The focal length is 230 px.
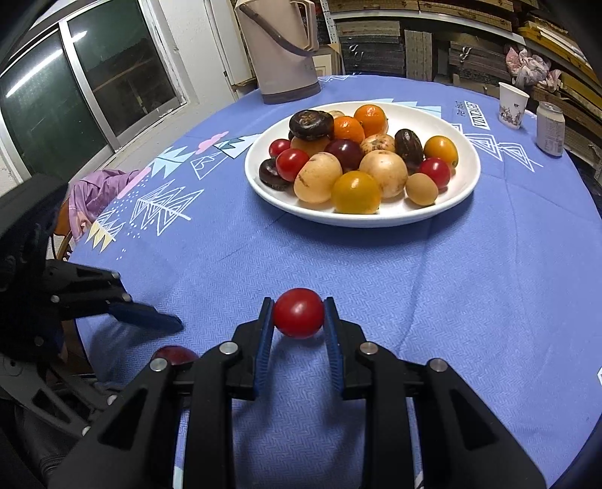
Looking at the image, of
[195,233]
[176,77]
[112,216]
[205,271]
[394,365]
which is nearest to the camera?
[394,365]

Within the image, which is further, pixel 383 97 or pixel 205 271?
pixel 383 97

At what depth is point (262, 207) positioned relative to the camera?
9.22 inches

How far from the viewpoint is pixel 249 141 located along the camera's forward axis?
36.1 cm

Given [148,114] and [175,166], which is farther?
[148,114]

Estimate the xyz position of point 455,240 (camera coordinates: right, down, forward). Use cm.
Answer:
(12.8, -0.6, 15.6)

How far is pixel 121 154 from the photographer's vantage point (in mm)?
923

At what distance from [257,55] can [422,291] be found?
584mm

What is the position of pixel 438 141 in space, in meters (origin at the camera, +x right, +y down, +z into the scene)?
(0.138, -0.104, 0.178)

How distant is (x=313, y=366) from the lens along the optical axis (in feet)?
0.420

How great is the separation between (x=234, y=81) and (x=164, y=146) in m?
0.695

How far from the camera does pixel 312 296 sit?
11.5 centimetres

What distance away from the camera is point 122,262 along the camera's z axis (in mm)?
241

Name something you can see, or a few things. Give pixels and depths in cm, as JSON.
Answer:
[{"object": "beige jug", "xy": [280, 49], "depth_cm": 37.5}, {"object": "small red tomato", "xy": [298, 313], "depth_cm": 10.8}, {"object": "blue-clothed desk", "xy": [470, 285], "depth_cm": 13.1}]

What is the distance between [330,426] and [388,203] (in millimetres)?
176

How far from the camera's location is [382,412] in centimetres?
4.8

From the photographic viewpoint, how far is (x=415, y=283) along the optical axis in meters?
0.146

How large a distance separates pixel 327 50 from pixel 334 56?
0.196 feet
